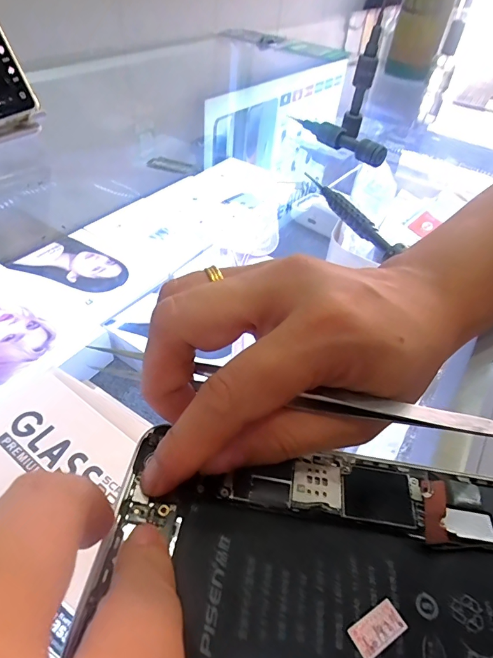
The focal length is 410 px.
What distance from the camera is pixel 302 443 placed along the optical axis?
0.433ft

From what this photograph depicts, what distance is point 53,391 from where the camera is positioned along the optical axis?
1.251ft

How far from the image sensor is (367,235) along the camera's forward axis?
253mm

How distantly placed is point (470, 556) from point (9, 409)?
378mm

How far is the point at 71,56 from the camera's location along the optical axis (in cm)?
164.9

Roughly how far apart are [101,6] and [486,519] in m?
1.986

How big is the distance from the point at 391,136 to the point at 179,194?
2.598 ft

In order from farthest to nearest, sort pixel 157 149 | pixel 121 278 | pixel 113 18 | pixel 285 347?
pixel 157 149 → pixel 113 18 → pixel 121 278 → pixel 285 347

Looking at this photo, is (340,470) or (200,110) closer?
(340,470)

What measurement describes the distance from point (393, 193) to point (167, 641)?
74.6cm

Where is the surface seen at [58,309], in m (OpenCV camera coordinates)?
(-0.234, -0.024, 0.508)

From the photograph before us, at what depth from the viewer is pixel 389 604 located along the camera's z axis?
115mm

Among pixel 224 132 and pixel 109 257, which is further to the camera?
pixel 224 132

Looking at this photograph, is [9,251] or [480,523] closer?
[480,523]

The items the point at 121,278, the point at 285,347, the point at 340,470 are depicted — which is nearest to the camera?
the point at 285,347

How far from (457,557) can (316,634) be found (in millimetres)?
51

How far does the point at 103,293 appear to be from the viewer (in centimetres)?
53.8

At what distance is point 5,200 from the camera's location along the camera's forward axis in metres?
0.662

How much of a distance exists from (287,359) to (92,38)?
1.991m

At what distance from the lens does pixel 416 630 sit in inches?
4.36

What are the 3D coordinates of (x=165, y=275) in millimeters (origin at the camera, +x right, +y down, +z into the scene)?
(-116, -77, 581)

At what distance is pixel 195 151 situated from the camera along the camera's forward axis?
2020 millimetres

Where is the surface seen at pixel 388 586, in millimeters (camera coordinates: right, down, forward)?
(41, 75, 118)
